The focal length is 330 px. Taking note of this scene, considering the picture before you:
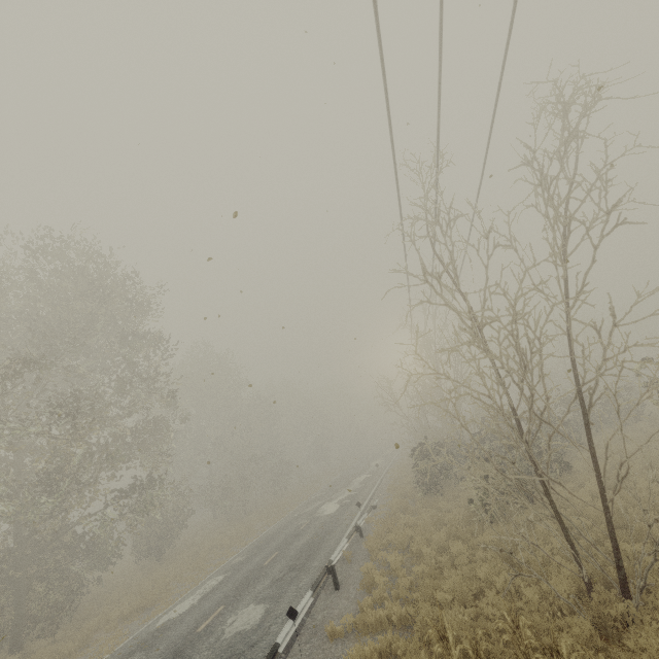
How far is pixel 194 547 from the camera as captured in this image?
25188 millimetres

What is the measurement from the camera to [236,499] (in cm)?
3162

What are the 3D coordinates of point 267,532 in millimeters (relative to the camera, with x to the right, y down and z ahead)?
(-4239, 13839, 22422)

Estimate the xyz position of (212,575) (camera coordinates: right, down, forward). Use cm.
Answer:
(-596, 1252, 1680)

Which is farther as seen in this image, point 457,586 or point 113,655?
point 113,655

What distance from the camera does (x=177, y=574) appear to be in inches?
759

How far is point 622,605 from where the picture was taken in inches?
249

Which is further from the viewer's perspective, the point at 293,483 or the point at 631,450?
the point at 293,483

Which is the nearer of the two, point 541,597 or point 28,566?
point 541,597

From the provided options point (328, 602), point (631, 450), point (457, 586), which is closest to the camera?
point (457, 586)

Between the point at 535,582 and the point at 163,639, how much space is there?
1182 cm

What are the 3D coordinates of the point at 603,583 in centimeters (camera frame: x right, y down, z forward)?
(644, 595, 773)

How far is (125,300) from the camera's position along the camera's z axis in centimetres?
1791

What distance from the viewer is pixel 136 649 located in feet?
36.2

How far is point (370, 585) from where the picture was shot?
10.9m

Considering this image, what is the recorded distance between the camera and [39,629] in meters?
15.0

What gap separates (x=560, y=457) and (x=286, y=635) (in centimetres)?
1424

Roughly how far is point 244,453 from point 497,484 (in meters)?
27.4

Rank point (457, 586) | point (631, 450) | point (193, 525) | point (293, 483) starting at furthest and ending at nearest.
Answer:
point (293, 483), point (193, 525), point (631, 450), point (457, 586)

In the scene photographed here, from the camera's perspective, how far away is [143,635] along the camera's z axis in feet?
39.3

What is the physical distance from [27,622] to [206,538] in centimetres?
1269
